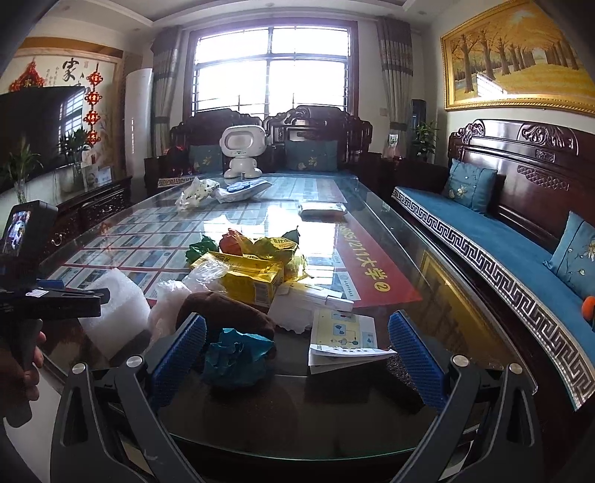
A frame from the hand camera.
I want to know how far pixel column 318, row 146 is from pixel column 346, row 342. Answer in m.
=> 2.139 meters
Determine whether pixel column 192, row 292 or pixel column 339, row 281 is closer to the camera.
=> Pixel column 192, row 292
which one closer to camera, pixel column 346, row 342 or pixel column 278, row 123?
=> Pixel column 346, row 342
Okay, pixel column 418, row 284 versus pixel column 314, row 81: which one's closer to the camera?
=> Pixel column 418, row 284
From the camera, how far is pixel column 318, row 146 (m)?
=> 2.044 meters
